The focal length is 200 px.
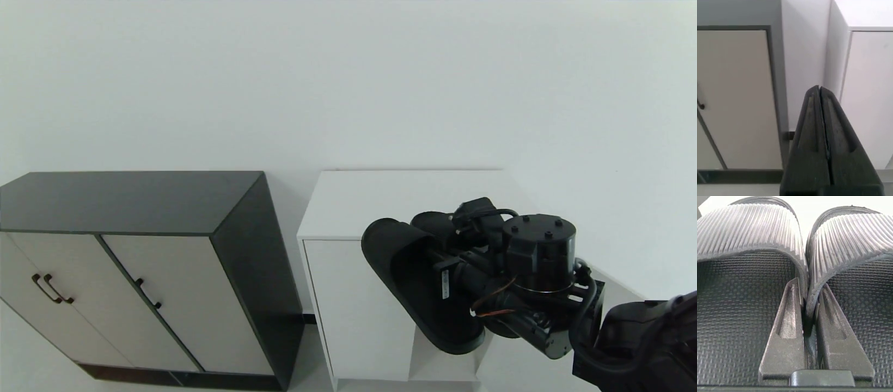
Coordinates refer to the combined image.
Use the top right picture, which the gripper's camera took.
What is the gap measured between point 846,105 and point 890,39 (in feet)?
0.709

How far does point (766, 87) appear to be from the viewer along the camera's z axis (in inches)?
21.40

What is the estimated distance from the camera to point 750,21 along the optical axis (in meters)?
0.457

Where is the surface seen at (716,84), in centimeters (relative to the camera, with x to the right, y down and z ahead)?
(-21.5, -3.5, 54.1)

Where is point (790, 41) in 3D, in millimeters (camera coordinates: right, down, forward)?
(-14, -213, 734)

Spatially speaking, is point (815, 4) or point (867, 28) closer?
point (867, 28)

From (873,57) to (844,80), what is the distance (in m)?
0.093

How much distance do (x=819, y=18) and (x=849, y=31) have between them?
28.2cm

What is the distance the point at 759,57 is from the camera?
19.06 inches

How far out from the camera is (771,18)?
0.465 meters

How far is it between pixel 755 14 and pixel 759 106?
256 millimetres

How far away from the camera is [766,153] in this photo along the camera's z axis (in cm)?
75.4

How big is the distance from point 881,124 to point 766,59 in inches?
16.53

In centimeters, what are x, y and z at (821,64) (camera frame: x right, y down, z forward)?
(10.9, -13.9, 79.3)

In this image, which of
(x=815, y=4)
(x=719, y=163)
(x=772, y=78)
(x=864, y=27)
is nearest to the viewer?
(x=864, y=27)

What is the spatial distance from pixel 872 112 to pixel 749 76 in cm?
38.4

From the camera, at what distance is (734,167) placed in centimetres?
82.2

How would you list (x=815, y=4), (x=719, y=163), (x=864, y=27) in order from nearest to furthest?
(x=864, y=27)
(x=815, y=4)
(x=719, y=163)

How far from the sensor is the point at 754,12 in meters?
0.503

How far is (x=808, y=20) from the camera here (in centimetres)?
68.5

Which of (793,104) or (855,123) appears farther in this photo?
(793,104)

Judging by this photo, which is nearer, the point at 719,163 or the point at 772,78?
the point at 772,78

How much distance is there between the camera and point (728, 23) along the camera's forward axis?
17.56 inches
